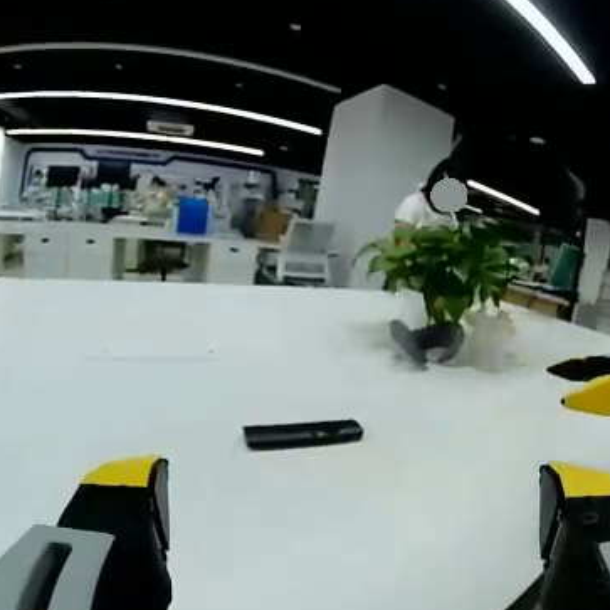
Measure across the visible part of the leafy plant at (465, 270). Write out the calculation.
Actual size ≈ 31.3 cm
Edge pixels: (383, 277), (511, 267)
Size in the image = √((511 − 383)² + (277 − 267)²) = 128 px
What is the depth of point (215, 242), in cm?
249.2
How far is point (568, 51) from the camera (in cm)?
156.1
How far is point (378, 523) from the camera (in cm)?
28.5
